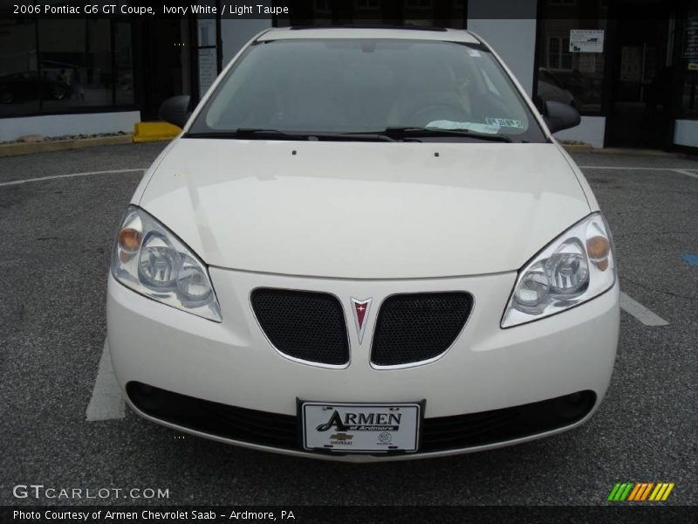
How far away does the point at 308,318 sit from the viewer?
2.13 meters

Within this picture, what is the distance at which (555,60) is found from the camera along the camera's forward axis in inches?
473

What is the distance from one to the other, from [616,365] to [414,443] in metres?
1.66

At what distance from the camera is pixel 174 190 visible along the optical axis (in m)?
2.60

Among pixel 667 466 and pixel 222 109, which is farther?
pixel 222 109

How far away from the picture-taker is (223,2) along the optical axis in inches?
482

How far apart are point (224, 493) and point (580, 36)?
11095 mm

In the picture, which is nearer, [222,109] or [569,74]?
[222,109]

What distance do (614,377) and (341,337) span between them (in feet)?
5.57

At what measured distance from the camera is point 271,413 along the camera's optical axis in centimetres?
214

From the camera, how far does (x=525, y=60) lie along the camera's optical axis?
12.1 meters

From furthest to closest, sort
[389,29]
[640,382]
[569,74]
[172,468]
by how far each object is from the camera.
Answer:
[569,74], [389,29], [640,382], [172,468]

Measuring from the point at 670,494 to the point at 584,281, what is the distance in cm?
77

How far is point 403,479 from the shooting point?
2.50 metres

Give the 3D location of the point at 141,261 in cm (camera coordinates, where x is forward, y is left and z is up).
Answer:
(237, 65, 0)

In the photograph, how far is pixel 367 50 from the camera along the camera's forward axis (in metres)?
3.65

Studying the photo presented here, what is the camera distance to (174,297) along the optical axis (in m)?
2.26

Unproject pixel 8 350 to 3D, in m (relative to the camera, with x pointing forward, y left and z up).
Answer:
(3.56, 1.61, -0.42)

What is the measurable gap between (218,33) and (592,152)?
6.11m

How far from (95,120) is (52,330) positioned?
8955 millimetres

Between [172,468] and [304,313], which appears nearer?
[304,313]

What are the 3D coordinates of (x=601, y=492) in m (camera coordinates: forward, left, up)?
(2.44, -0.82, -0.75)

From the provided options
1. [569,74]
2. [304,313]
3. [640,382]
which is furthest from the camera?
[569,74]
